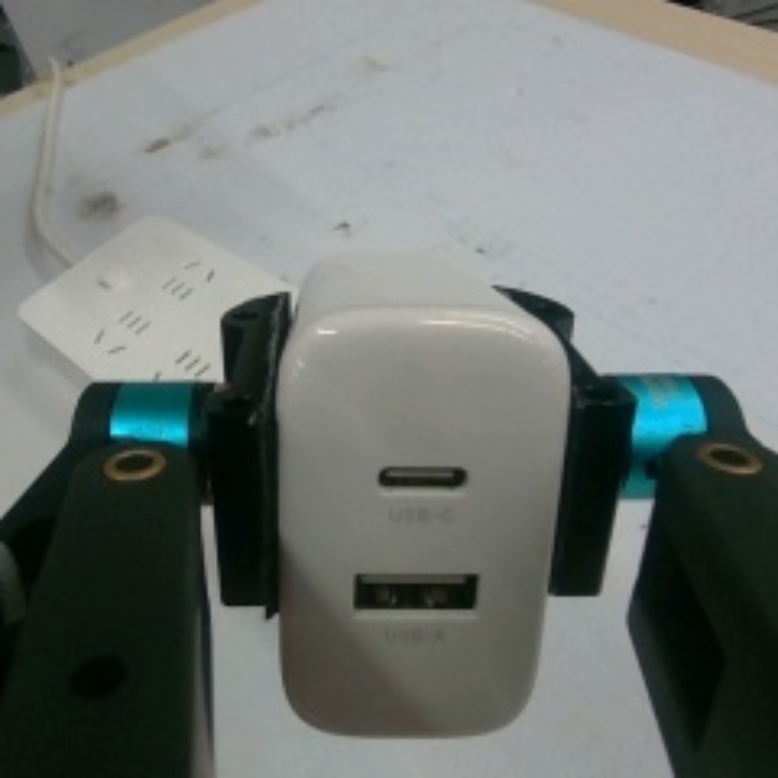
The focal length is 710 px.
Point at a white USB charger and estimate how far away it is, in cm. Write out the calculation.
Pixel: (419, 500)
Opposite edges: (280, 495), (559, 495)
Apparent size = 559 - 280 = 279 px
Actual size ~ 3.4 cm
Depth = focal length * actual size / apparent size = 710 * 3.4 / 279 = 8.7 cm
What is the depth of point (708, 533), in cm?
6.7
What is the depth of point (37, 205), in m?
0.440
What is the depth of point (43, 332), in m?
0.317
